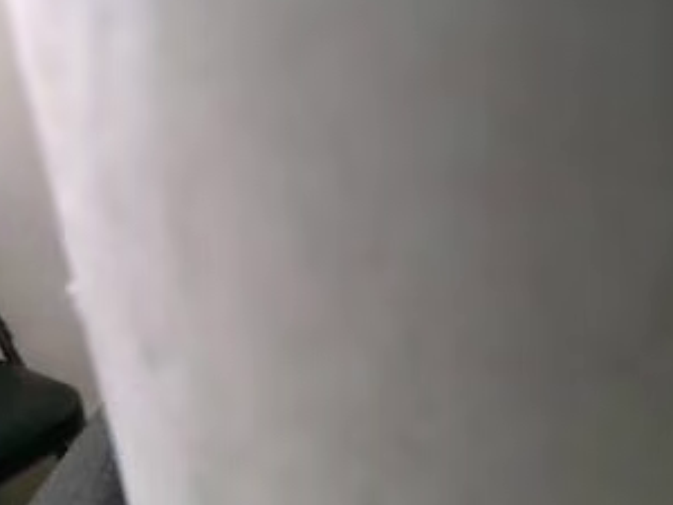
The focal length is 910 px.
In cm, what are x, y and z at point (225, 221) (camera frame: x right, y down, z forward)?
(-0.6, -0.2, 5.2)

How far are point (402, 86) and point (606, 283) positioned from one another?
0.050 feet

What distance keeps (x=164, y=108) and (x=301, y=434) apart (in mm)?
21

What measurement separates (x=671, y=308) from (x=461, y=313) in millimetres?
11

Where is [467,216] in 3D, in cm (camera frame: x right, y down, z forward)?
(0.7, -0.2, 4.8)

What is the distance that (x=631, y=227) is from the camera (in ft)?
0.157

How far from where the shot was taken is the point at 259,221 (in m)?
0.051

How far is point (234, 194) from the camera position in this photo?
5.1 centimetres

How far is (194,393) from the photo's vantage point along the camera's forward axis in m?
0.058

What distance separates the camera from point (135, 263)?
0.056m

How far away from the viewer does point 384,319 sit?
51 millimetres

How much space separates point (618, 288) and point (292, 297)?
0.059ft

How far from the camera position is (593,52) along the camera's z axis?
0.046 meters

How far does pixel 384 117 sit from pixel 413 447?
19mm

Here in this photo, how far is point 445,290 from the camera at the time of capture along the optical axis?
5.0cm

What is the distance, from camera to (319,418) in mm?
55

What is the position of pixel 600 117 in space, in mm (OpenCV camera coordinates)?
(14, -7, 47)
